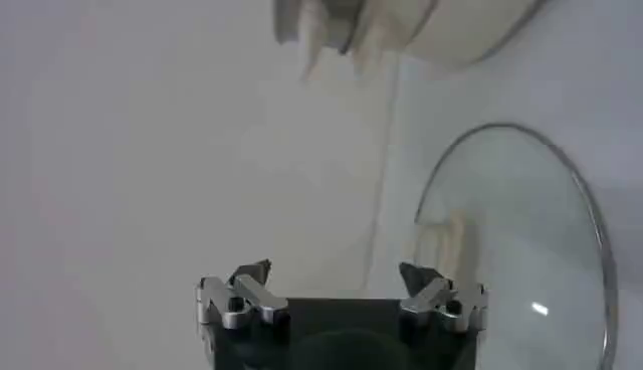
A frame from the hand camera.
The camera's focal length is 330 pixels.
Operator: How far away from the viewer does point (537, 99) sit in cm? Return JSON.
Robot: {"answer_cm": 26.5}
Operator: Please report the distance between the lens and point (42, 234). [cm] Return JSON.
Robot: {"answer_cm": 63.8}
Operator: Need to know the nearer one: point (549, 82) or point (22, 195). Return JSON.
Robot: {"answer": "point (549, 82)"}
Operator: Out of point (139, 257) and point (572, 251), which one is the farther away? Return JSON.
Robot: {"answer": "point (139, 257)"}
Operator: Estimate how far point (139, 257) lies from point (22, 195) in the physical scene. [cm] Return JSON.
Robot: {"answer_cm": 24.0}
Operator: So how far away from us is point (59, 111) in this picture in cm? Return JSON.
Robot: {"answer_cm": 59.6}
